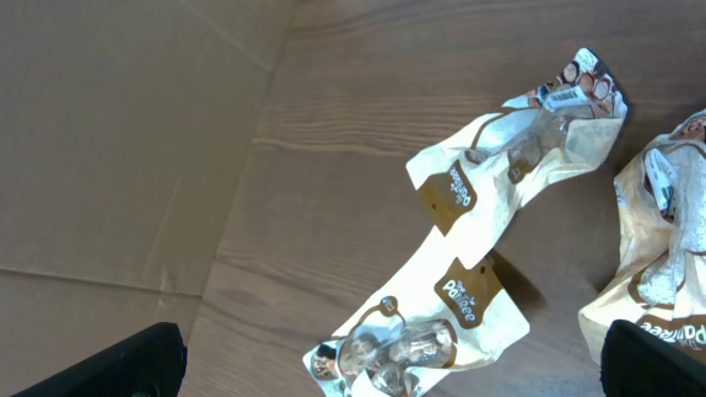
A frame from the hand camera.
For the beige snack packet seen at x=539, y=143, what's the left/right correction for the gripper in m? Answer in JSON. Positive means left.
Answer: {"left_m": -0.162}
gripper pushed 0.2 meters where it points... still short of the beige snack packet seen at x=539, y=143? Answer in JSON.
Answer: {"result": true}
